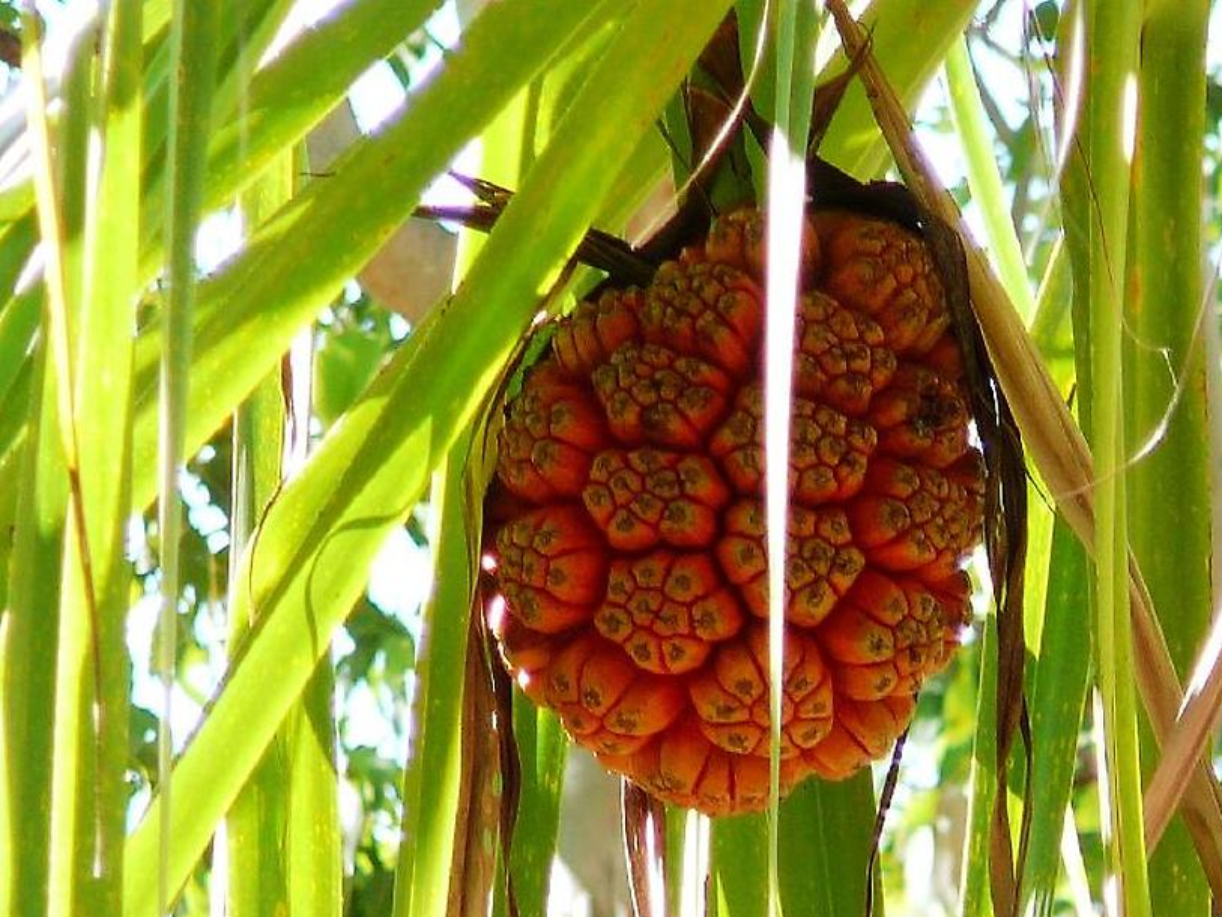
camera to the orange-red fruit husk distance pls 89.7 centimetres
Ignore everything else; how wide is the orange-red fruit husk? 15.7 centimetres
